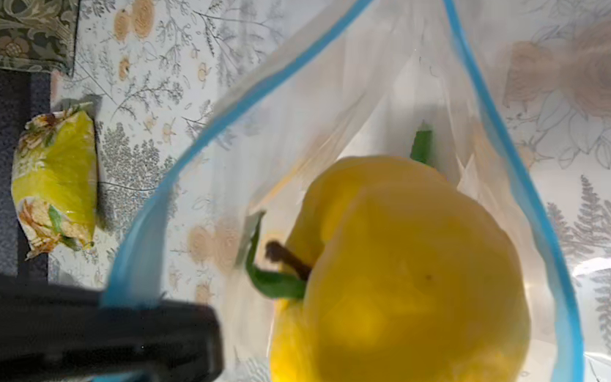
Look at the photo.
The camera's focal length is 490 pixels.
how far away is pixel column 38, row 92 from the camera in this shot
(1) 391 millimeters (2) 662 millimeters
Answer: 2
Estimate the camera's range to pixel column 118, row 92.
(1) 216 millimeters (2) 513 millimeters (3) 333 millimeters (4) 792 millimeters
Answer: 2
depth check: pixel column 595, row 16 beyond pixel column 405, row 68?
(1) Yes (2) No
Answer: 2
What is the distance between the camera and pixel column 587, row 62?
(1) 105 millimeters (2) 29 millimeters (3) 55 millimeters (4) 199 millimeters
Answer: 4
Is pixel column 584, row 353 nearer the camera than pixel column 109, row 112, or is it the reverse?
(1) pixel column 584, row 353 (2) pixel column 109, row 112
Answer: 1
